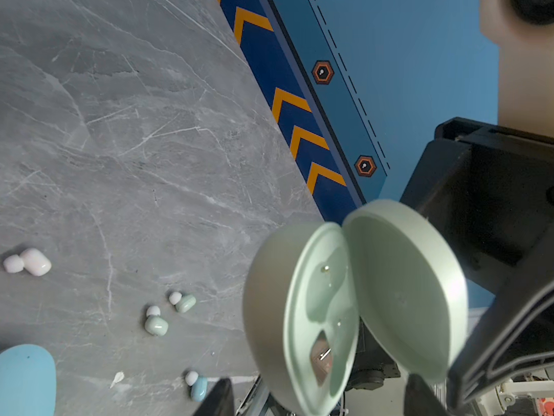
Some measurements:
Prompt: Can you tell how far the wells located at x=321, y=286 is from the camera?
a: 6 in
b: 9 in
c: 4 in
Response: c

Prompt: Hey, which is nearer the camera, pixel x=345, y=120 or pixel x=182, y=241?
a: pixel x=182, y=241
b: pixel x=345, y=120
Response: a

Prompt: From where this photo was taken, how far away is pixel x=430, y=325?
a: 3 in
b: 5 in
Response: a

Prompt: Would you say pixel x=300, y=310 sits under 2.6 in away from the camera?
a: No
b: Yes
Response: a

